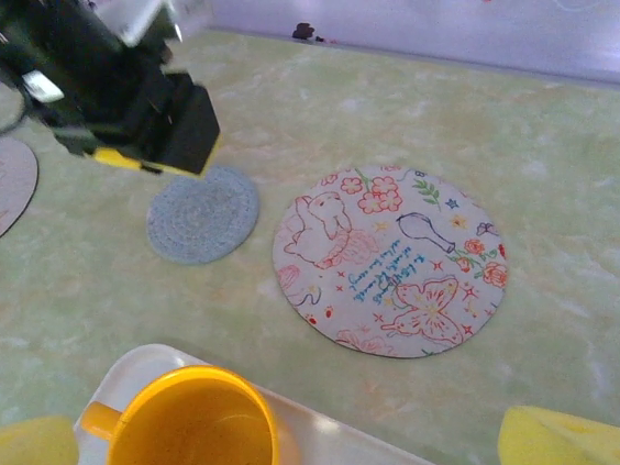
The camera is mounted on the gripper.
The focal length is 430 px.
Could you tell me the side and height adjustment to line the gripper up with the yellow cup (inches)? Return JSON. Positive means right and down.
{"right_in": -2.3, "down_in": 6.0}
Estimate the camera's range to the round printed coaster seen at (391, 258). (Unit: inches) Return JSON.
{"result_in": 13.3}
gripper pushed 3 in where it points... still short of the yellow cup? Return JSON.
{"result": true}
Give me the side offset to the round printed coaster, measured from the fingertips. (Unit: inches) Return JSON. Use signs: + is right.
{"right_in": 3.4}
